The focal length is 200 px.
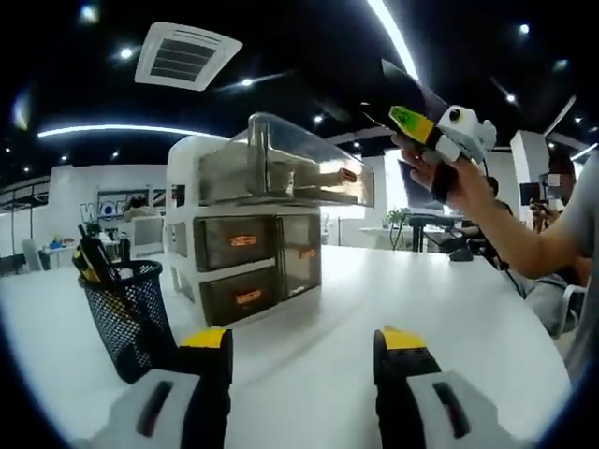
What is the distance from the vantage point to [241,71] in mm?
1822

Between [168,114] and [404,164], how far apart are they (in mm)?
3518

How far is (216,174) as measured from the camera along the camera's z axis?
0.557 feet

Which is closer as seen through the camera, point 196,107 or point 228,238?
point 228,238

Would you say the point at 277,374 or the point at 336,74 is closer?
the point at 277,374

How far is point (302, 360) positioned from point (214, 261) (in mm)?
138

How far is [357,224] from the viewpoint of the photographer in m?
4.58

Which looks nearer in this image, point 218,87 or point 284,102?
point 218,87

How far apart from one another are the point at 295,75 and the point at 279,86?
0.33 metres

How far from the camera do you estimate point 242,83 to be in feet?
6.86

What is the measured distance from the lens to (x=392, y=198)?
4079 mm

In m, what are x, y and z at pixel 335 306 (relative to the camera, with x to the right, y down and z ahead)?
(0.048, 0.106, 0.283)

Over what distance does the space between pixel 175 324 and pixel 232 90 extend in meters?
3.13

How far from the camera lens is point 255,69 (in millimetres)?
1839

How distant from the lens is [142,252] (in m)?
1.57

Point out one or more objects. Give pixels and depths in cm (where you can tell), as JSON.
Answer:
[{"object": "black wire-mesh pen cup", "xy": [131, 313]}, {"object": "smoke-grey translucent plastic drawer organiser", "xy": [267, 234], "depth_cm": 25.9}, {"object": "broad white desk", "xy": [449, 327], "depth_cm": 17.4}]

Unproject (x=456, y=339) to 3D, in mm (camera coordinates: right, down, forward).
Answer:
(170, 115, 148)

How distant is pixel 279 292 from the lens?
10.93 inches
